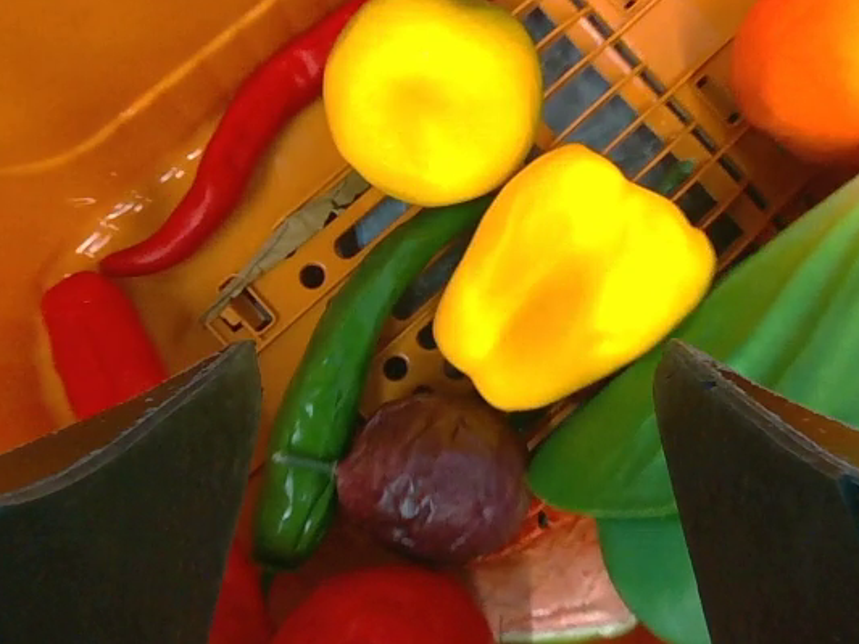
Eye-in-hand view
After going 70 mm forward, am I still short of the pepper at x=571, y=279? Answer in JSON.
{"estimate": false}
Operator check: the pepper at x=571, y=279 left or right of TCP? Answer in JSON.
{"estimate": "right"}
